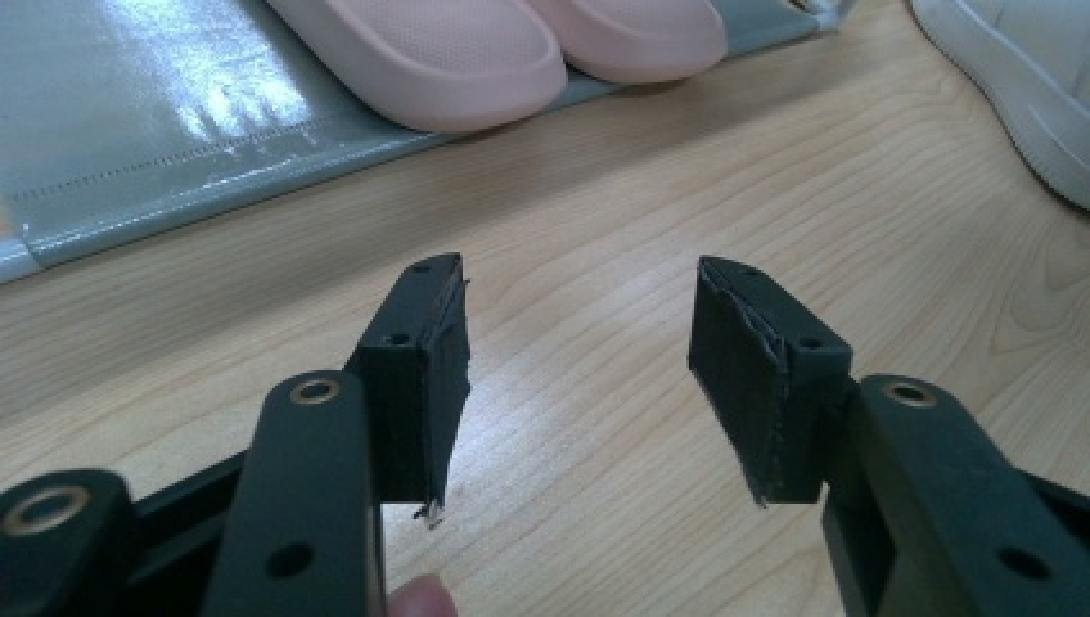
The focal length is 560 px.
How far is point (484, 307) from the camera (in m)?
0.19
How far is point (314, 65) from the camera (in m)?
0.23
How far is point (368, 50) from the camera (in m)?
0.20
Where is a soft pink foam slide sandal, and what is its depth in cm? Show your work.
Position in the image: (451, 62)
Opposite edges: (327, 65), (561, 65)
Size in the image = 561 − 327 = 234 px
True size ≈ 9.2 cm
Distance from the camera = focal length × true size ÷ size in the image = 560 × 9.2 ÷ 234 = 22.0 cm
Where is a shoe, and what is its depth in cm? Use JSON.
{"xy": [1016, 42], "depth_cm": 36.0}
